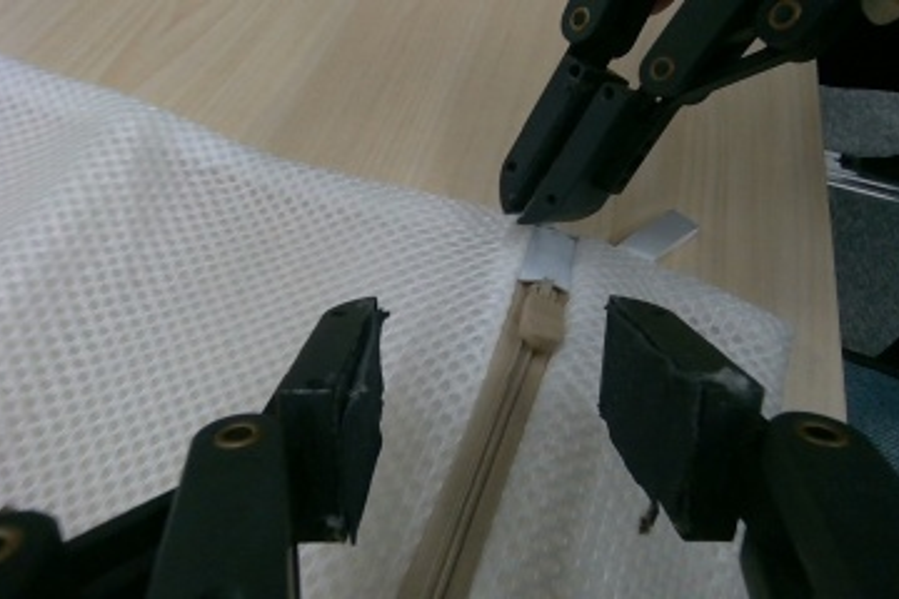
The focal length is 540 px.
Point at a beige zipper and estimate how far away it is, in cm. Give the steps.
Position in the image: (448, 555)
Endpoints: (465, 435), (513, 454)
Span in the image = sqrt((513 - 465)^2 + (454 - 435)^2) = 52 px
Actual span: about 1.3 cm
Distance from the camera = focal length * actual span / span in the image = 540 * 1.3 / 52 = 13.5 cm
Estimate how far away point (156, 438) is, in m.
0.135
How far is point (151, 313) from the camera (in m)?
0.152
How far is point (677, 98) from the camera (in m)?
0.121
